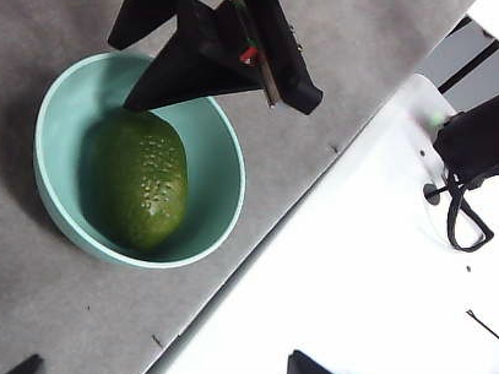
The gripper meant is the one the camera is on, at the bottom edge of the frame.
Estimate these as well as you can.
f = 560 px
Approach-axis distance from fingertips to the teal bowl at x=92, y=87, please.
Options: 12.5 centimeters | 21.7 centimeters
21.7 centimeters
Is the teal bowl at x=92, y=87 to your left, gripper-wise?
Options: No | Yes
Yes
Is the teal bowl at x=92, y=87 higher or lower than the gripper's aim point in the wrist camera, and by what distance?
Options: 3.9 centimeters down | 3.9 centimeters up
3.9 centimeters up
